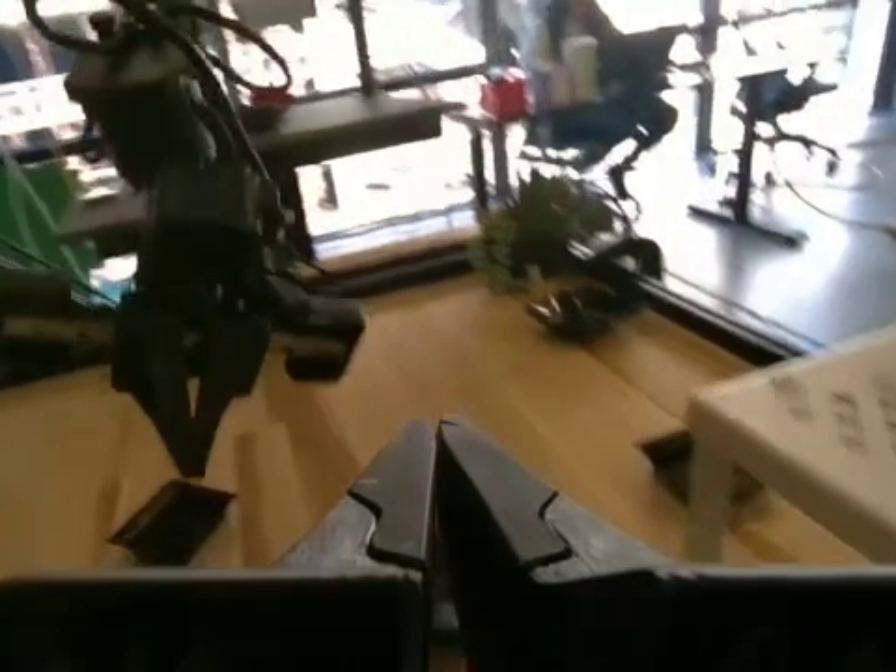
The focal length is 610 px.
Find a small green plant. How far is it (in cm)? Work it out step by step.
Location: (559, 213)
Opposite edges: (473, 262), (593, 189)
Apparent span = √((593 - 473)² + (262 - 189)²) = 140 px
Real span ≈ 15.3 cm
Distance = focal length · real span / apparent span = 610 · 15.3 / 140 = 66.7 cm
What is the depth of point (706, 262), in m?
2.872
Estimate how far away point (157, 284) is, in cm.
30.2
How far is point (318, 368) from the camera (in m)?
0.356
